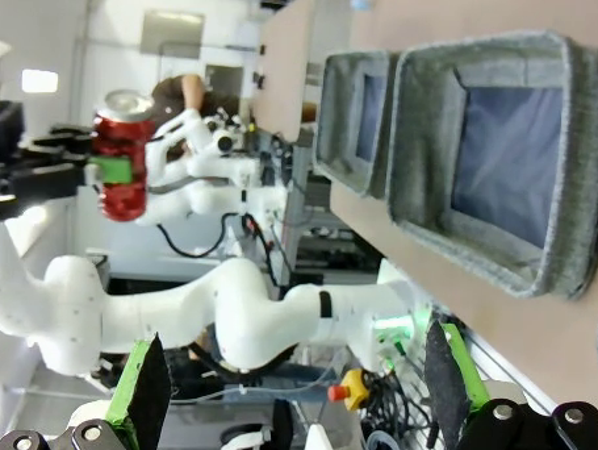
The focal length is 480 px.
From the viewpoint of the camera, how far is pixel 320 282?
2.13 metres

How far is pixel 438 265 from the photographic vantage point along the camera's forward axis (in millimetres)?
633

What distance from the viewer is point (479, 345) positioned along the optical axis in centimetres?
73.9

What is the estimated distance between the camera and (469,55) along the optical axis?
501 millimetres

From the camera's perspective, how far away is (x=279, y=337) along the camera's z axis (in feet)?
2.90

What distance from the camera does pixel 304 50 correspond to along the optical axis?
6.053ft

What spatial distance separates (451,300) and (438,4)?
1.383ft

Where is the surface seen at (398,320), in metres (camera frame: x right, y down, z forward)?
(0.199, 0.188, 0.929)

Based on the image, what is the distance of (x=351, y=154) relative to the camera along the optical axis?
36.91 inches

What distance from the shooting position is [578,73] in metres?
0.31

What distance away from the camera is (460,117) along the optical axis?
0.57 metres

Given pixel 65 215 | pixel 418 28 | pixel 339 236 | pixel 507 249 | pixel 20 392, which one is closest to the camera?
pixel 507 249

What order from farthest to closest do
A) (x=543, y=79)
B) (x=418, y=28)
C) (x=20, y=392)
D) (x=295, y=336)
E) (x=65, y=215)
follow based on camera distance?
(x=65, y=215) > (x=20, y=392) > (x=295, y=336) > (x=418, y=28) > (x=543, y=79)

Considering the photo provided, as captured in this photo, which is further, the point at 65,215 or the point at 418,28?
the point at 65,215

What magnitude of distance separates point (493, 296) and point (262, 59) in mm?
2375

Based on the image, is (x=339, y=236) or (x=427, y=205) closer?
(x=427, y=205)

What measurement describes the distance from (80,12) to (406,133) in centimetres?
581.8

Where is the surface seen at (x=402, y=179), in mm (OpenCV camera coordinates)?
(132, -57, 599)

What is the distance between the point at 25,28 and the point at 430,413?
415.0cm

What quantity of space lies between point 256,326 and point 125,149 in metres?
0.53

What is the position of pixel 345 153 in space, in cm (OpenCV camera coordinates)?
(9.2, -14.1, 94.5)

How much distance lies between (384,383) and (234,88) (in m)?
5.60

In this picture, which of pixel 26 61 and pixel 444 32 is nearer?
pixel 444 32
